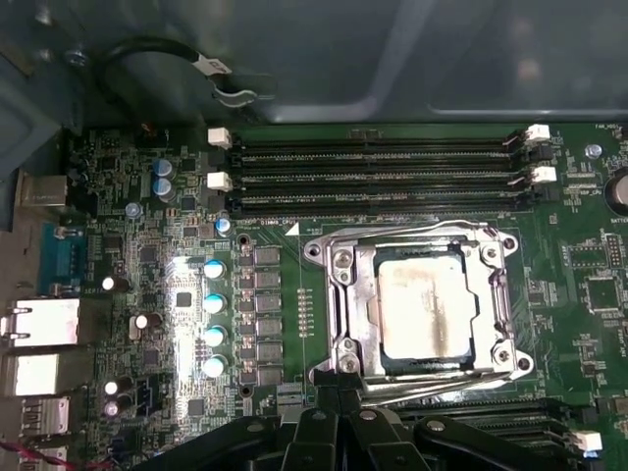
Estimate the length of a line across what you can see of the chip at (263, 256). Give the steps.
Physical size ~ 1.1 cm
Endpoints: (254, 256), (279, 256)
Apparent size = 279 - 254 = 25 px
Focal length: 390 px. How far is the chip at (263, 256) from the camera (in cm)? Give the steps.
Depth = focal length * physical size / apparent size = 390 * 1.1 / 25 = 17.2 cm
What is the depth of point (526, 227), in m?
0.191
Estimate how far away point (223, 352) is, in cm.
17.2
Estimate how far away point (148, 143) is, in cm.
18.6
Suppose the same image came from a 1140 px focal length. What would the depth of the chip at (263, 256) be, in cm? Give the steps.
Depth = focal length * physical size / apparent size = 1140 * 1.1 / 25 = 50.2 cm
